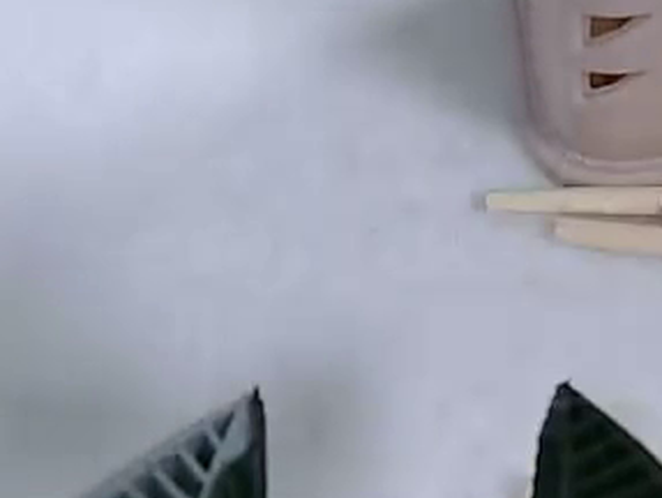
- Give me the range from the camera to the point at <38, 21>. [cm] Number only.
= 25.2
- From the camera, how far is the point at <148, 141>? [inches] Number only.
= 9.0
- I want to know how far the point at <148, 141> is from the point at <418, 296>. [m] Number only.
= 0.072
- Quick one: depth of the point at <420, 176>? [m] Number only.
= 0.211
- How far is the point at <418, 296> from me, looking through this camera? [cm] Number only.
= 20.0
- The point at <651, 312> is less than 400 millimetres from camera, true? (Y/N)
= Y
